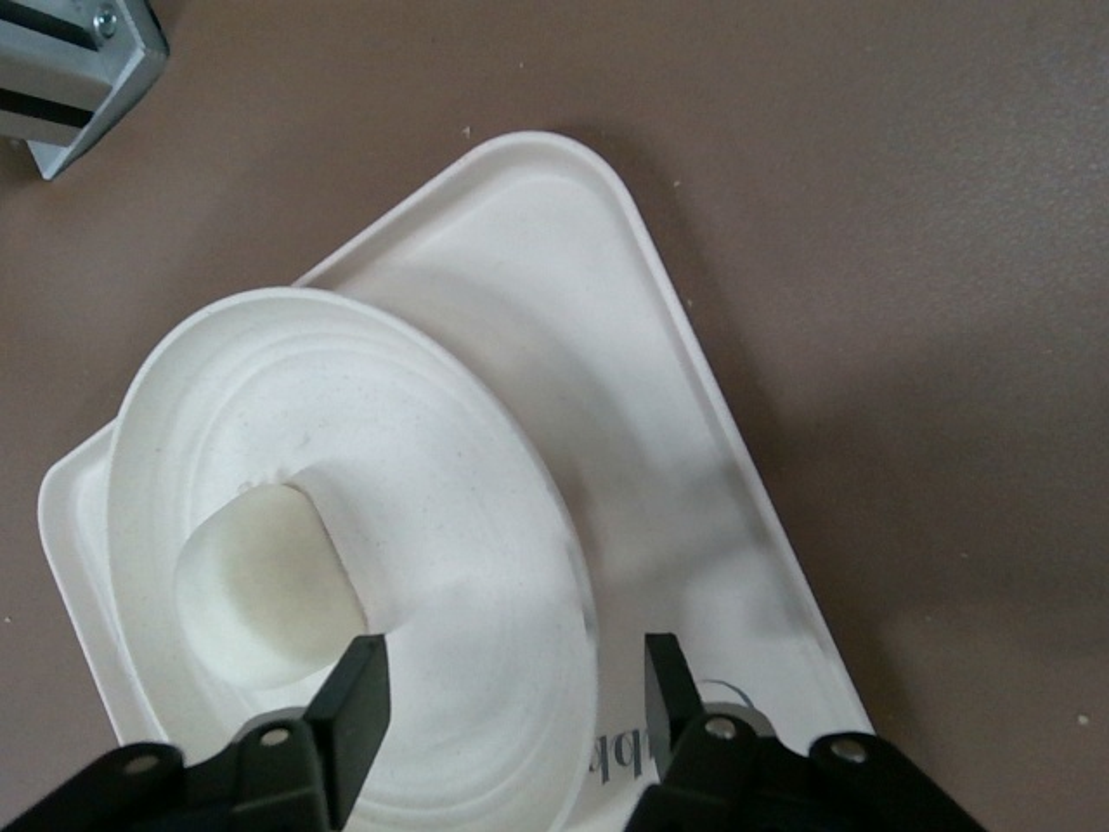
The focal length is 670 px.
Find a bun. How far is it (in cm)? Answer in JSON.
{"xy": [262, 574], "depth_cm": 20.0}
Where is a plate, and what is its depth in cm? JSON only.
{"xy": [435, 487], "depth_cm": 20.9}
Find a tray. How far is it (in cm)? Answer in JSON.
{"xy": [572, 260], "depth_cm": 18.1}
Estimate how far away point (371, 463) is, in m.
0.217
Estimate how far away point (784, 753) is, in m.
0.113
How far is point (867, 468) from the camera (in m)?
0.162
